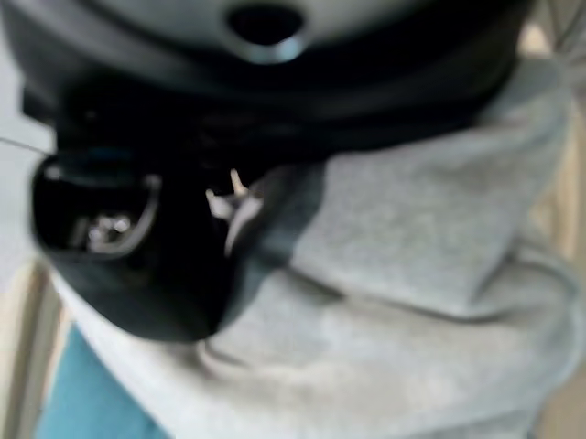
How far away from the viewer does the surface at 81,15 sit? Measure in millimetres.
34 millimetres

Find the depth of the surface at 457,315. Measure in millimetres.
57 millimetres

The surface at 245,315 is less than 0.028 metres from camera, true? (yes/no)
no

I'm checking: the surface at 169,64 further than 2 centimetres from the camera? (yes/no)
yes

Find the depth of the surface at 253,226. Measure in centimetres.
6.5 centimetres

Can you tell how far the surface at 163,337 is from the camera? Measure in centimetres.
6.0 centimetres

